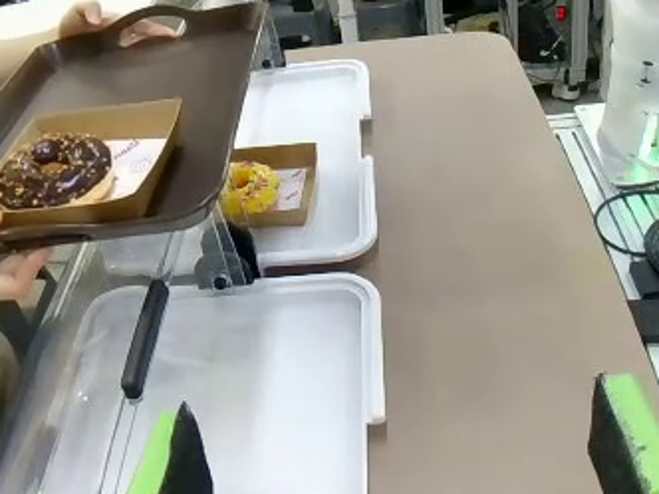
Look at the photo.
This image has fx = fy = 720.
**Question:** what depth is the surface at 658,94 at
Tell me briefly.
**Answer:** Somewhere near 974 mm.

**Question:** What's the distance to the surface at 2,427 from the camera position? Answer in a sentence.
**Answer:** The surface at 2,427 sits about 580 mm away.

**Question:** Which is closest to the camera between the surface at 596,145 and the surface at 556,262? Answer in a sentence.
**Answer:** The surface at 556,262 is the nearer one.

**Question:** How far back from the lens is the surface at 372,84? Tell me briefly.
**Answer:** About 1063 mm from the camera.

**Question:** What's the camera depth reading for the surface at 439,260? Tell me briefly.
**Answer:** Approximately 748 mm.

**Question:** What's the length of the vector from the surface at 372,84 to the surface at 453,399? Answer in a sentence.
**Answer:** My estimate is 590 mm.

